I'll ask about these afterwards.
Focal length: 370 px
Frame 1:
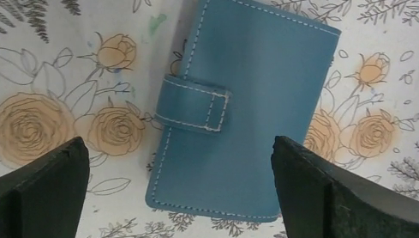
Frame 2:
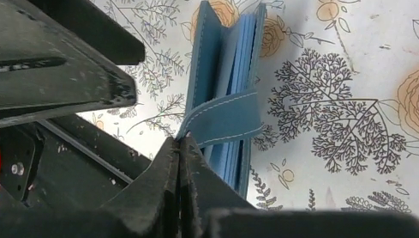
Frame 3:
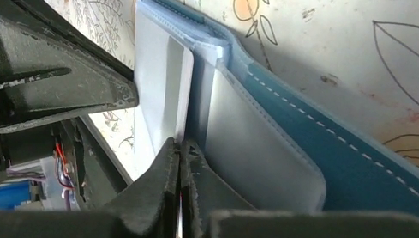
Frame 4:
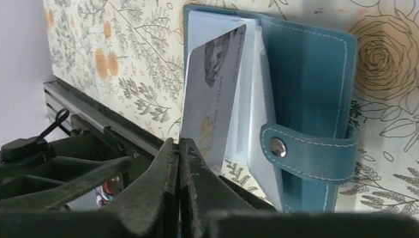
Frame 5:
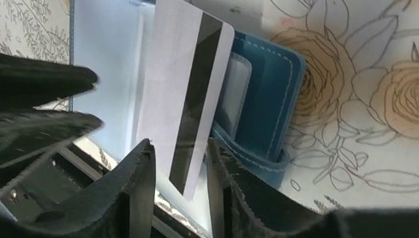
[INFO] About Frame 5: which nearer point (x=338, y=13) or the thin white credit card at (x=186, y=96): point (x=338, y=13)
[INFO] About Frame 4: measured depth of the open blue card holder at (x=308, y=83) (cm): 19.2
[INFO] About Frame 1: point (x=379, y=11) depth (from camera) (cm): 20.2
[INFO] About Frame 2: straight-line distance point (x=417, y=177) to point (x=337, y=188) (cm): 4.0
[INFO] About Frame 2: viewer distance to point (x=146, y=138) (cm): 29.7
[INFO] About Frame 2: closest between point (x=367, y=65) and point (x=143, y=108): point (x=367, y=65)
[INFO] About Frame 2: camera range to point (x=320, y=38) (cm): 22.6
